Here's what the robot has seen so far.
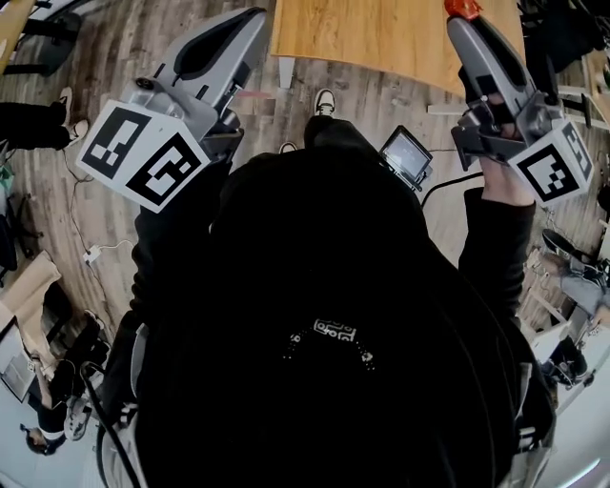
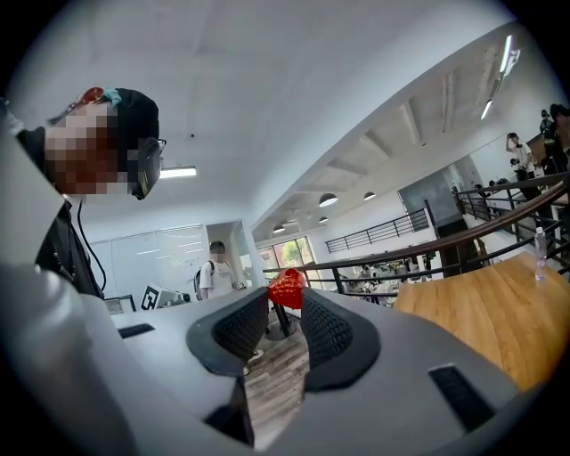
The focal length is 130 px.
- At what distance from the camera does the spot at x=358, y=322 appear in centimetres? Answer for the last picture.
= 6.1
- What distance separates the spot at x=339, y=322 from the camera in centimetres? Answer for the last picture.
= 6.7
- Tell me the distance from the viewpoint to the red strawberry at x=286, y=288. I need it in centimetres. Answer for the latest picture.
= 10.6
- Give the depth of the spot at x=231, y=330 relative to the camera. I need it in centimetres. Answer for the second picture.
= 6.8
